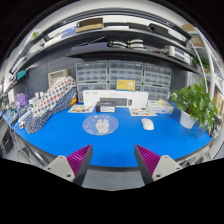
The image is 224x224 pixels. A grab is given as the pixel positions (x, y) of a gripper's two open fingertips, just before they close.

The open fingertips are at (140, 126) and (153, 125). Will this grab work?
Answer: Yes

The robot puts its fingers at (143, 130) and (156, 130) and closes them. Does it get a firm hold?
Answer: No

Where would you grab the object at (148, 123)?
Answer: [[142, 127], [154, 126]]

